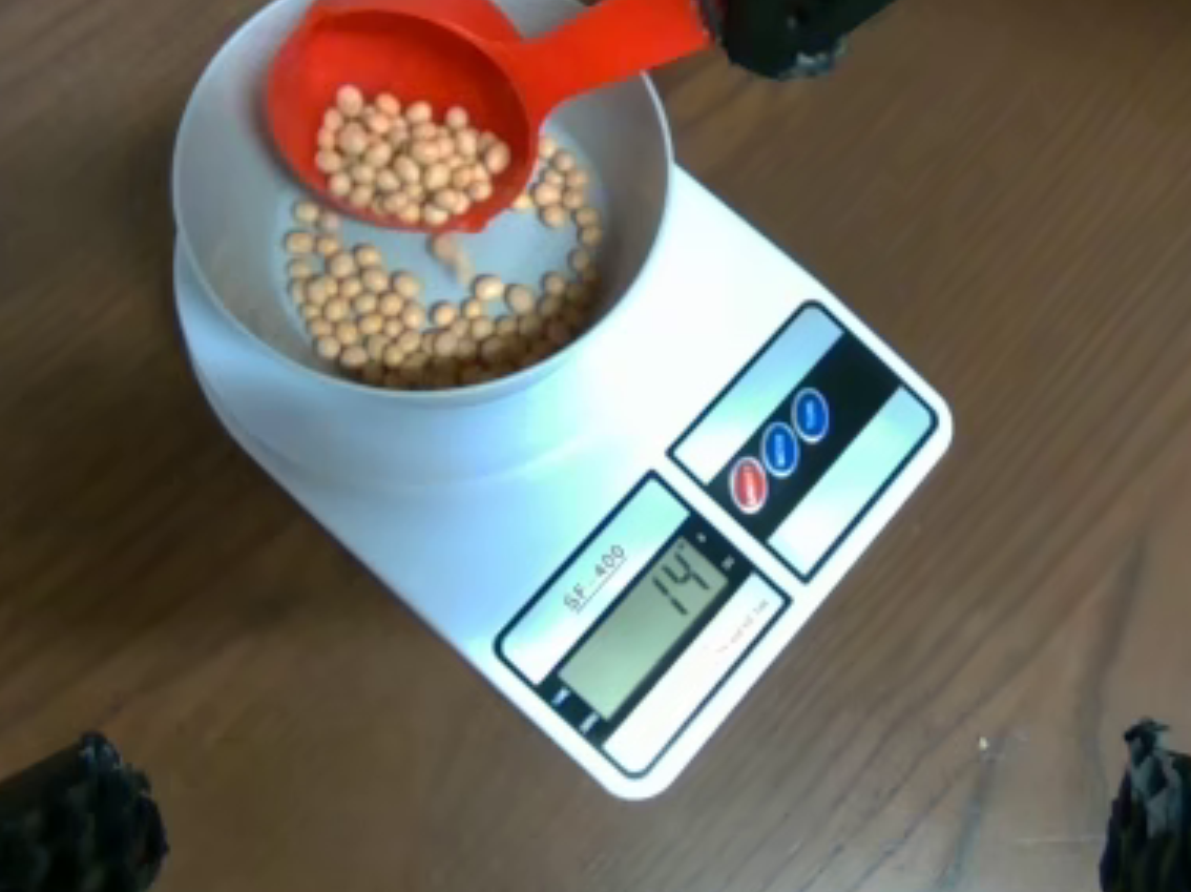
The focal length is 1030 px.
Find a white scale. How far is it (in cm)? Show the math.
Position in the image: (615, 512)
Opposite edges: (373, 569), (716, 200)
Apparent span = sqrt((716 - 373)^2 + (569 - 200)^2) = 504 px
Real span: about 15.1 cm
Distance from the camera = focal length * real span / apparent span = 1030 * 15.1 / 504 = 30.9 cm
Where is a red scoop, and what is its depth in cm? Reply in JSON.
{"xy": [408, 36], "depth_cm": 24.3}
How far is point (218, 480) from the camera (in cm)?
30.7
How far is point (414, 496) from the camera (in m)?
0.283
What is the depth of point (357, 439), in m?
0.256
